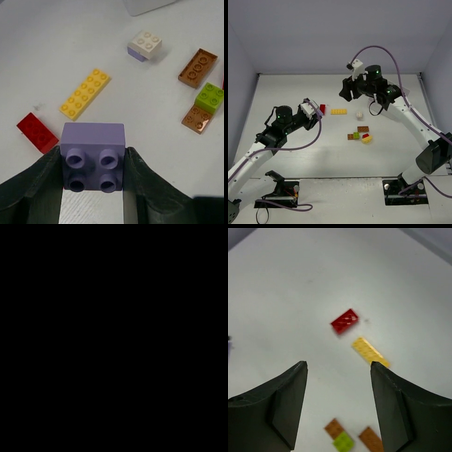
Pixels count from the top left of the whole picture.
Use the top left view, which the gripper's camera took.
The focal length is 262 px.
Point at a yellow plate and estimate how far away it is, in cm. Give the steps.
Location: (84, 93)
Edge pixels: (66, 115), (103, 72)
Apparent span = √((103 - 66)² + (115 - 72)²) = 57 px
Real span ≈ 9.5 cm
Depth = focal length × real span / apparent span = 262 × 9.5 / 57 = 43.7 cm
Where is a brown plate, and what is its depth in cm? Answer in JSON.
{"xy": [198, 67], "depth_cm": 41.0}
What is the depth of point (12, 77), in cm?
47.5
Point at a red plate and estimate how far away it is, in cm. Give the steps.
Location: (38, 132)
Edge pixels: (30, 141), (45, 126)
Apparent span = √((45 - 30)² + (141 - 126)²) = 21 px
Real span ≈ 3.1 cm
Depth = focal length × real span / apparent span = 262 × 3.1 / 21 = 38.7 cm
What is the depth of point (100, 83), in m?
0.42
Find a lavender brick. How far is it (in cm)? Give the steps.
Location: (92, 157)
Edge pixels: (92, 122), (92, 190)
Apparent span = 190 - 122 = 68 px
Real span ≈ 3.4 cm
Depth = focal length × real span / apparent span = 262 × 3.4 / 68 = 13.1 cm
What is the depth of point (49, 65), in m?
0.47
